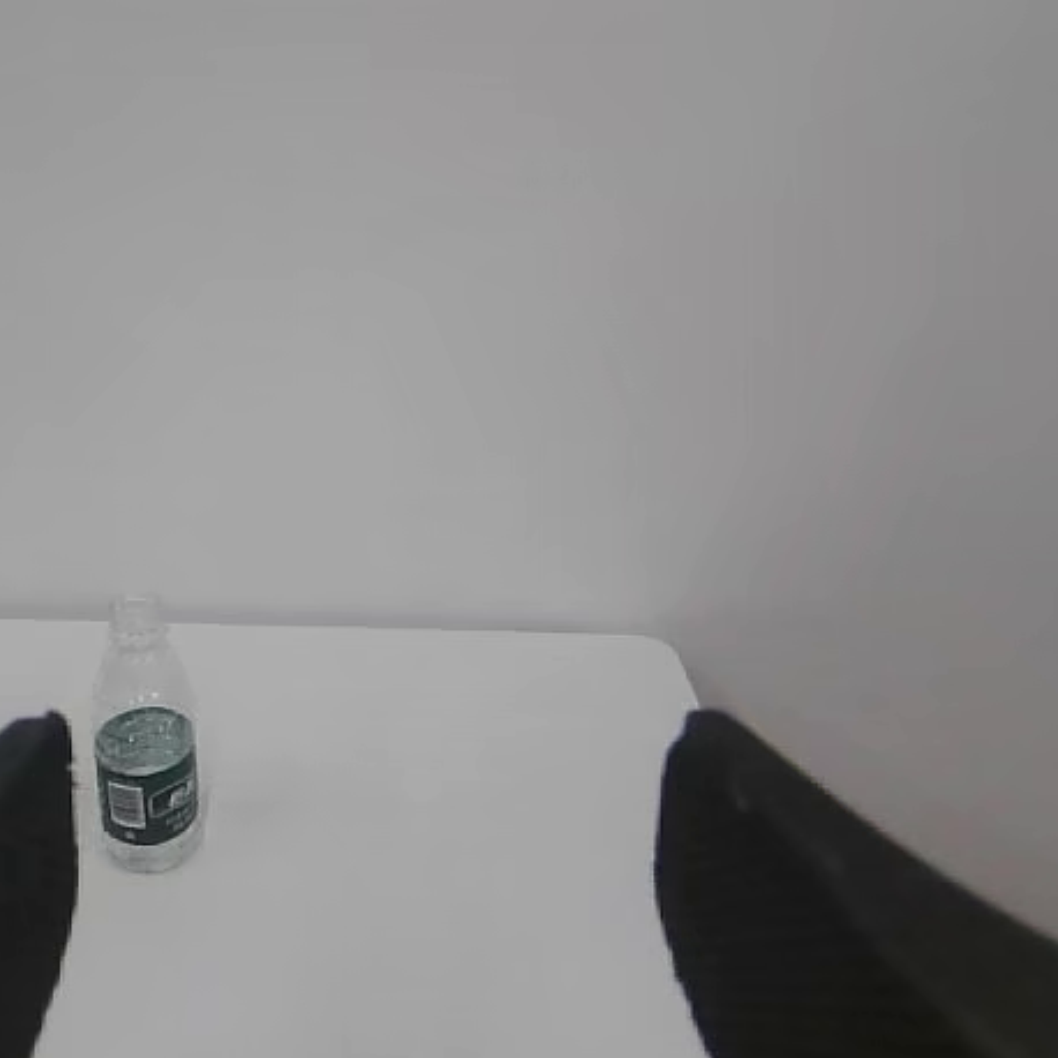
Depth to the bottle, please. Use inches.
Its depth is about 25.7 in.

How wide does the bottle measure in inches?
Best guess: 2.3 in.

